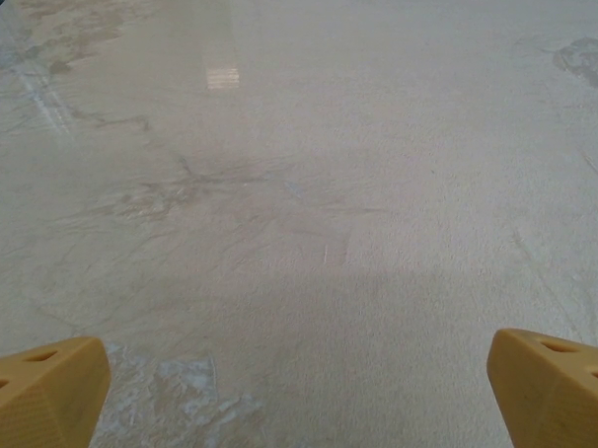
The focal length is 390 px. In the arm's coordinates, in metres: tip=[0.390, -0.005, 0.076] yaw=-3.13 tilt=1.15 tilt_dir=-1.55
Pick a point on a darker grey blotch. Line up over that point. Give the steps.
Darker grey blotch: at (581, 63)
Where the gripper would land: (296, 407)
Offset right in the image: about 0.201 m
Offset up in the image: about 0.220 m
Image right, in the arm's axes = (cos(yaw), sin(yaw)) = (cos(-3.13), sin(-3.13)) = (-1.000, -0.012)
Image up, in the arm's axes = (-sin(yaw), cos(yaw)) = (0.012, -1.000)
Move = offset right * image right + offset up * image up = 0.201 * (-1.000, -0.012) + 0.220 * (0.012, -1.000) = (-0.198, -0.222) m
Target = tip + move = (0.390, -0.005) + (-0.198, -0.222) = (0.192, -0.227) m
Length of the move = sqrt((-0.198)^2 + (-0.222)^2) = 0.297 m
Lined up already (within 0.02 m)? 0.297 >= 0.02, so no
